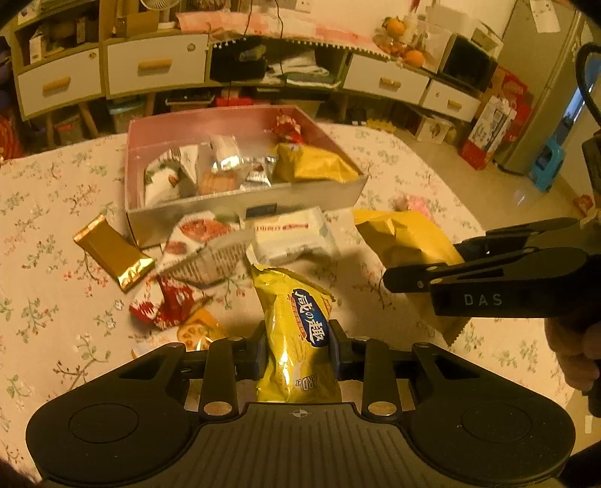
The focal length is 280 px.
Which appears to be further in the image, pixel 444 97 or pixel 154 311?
pixel 444 97

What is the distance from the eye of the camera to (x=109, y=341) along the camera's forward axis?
178 millimetres

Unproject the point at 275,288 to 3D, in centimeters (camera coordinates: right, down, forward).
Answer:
(-1.3, 1.4, 14.0)

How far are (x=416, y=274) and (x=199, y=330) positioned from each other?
156 mm

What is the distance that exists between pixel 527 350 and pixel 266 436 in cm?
35.4

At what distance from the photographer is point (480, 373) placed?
0.066m

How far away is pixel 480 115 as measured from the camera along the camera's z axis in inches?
48.09

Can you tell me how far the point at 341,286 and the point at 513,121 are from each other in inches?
69.86

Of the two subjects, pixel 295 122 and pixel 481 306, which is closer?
pixel 481 306

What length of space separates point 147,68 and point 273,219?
909 mm

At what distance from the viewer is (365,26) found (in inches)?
40.16

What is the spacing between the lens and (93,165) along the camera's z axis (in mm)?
293

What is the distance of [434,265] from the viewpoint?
0.166m

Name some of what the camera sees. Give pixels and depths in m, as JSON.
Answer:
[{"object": "blue logo", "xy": [315, 322], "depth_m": 0.134}, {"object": "red wrapper", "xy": [165, 304], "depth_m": 0.184}, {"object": "gold bar", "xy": [113, 252], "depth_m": 0.217}]

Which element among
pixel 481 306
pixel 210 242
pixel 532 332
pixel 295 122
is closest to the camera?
pixel 481 306

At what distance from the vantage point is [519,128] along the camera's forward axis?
1245 mm

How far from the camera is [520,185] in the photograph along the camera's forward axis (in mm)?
1567

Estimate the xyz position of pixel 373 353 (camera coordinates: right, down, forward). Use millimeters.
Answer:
(24, 31, 88)
